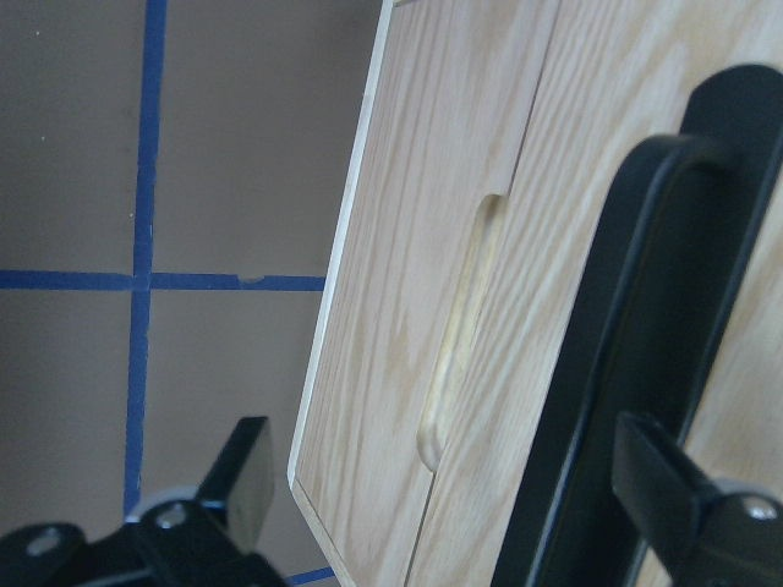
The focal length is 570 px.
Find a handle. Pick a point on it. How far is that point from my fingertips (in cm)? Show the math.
Where the fingertips would meet: pixel (442, 430), depth ~ 15.9 cm
Handle: pixel (689, 195), depth ~ 13.6 cm
Ahead = object depth - fingertip depth = 13.6 - 15.9 = -2.3 cm
Right of the fingertips ~ 5.7 cm
Down from the fingertips ~ -6.2 cm
Total distance = sqrt(ahead**2 + right**2 + down**2) = sqrt((-2.3)**2 + 5.7**2 + (-6.2)**2) = 8.7 cm
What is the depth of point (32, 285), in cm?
29.7
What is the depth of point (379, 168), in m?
0.316
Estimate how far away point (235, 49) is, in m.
0.307
